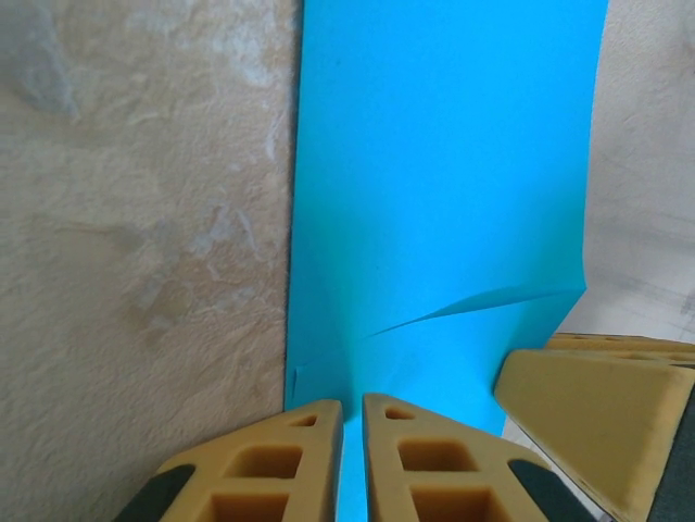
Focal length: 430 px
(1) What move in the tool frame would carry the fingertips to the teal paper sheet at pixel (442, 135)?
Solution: right by 2.0 centimetres; up by 5.6 centimetres; forward by 2.1 centimetres
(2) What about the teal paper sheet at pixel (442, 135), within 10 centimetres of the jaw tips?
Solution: yes
